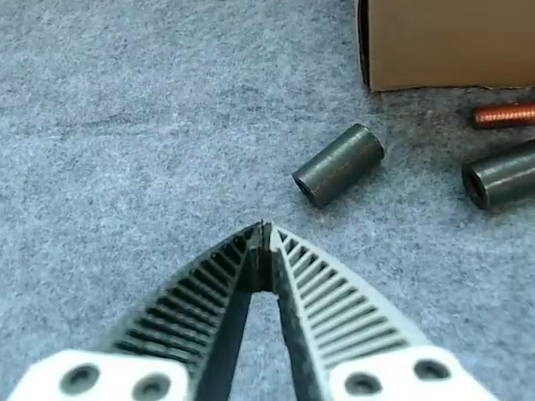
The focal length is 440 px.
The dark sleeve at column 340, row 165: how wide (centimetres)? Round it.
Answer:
Close to 2cm.
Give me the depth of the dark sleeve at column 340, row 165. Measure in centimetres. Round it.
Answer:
That's 16cm.
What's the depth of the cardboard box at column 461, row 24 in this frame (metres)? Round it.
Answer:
The camera is 0.15m from the cardboard box at column 461, row 24.
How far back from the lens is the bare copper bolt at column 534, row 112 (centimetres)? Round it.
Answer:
Its depth is about 17cm.
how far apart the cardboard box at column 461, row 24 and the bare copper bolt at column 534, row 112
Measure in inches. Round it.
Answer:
Roughly 2in in a straight line.
